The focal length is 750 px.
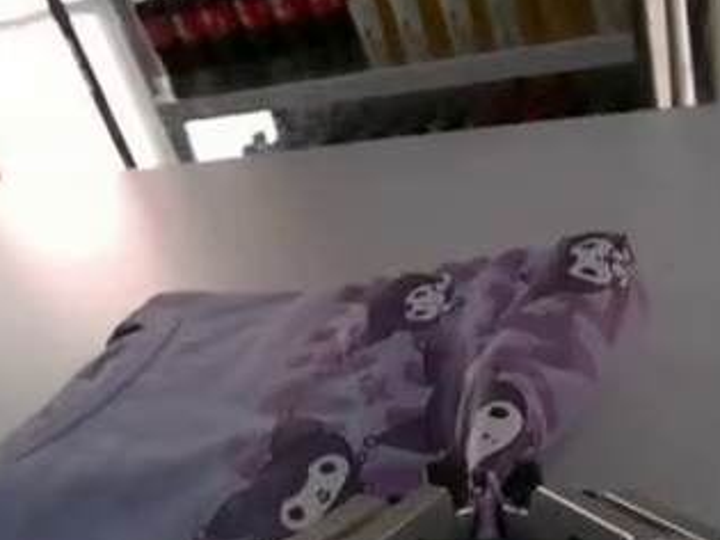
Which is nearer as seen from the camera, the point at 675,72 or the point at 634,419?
the point at 634,419

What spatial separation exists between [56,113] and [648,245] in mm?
2507

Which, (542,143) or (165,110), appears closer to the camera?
(542,143)

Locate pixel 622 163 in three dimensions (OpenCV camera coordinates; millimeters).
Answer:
(157, -63, 432)

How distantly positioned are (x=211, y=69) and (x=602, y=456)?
1229 mm

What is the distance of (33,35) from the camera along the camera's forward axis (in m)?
2.403

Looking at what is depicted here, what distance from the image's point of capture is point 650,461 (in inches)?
8.83

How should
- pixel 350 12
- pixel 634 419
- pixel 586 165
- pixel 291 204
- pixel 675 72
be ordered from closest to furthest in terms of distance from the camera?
pixel 634 419
pixel 586 165
pixel 291 204
pixel 675 72
pixel 350 12

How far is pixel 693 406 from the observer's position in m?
0.238

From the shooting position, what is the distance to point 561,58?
0.987 m

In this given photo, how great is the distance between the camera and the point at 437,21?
1.090 metres

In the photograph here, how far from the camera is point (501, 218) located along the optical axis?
0.415 metres

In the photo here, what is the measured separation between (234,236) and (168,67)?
0.957 m

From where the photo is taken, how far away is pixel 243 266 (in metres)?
0.470

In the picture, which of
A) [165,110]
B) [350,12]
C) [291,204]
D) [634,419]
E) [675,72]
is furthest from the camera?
[165,110]

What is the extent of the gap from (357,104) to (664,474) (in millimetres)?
1340

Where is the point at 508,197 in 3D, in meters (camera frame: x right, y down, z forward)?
(0.089, -0.042, 0.438)

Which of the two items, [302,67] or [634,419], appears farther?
[302,67]

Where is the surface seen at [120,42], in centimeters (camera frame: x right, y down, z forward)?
(-66.1, -63.5, 223.7)

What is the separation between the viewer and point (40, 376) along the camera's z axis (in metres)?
0.424

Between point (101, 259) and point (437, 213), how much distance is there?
256 millimetres

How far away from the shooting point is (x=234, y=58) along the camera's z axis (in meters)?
1.306

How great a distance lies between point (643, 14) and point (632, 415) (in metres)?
0.705
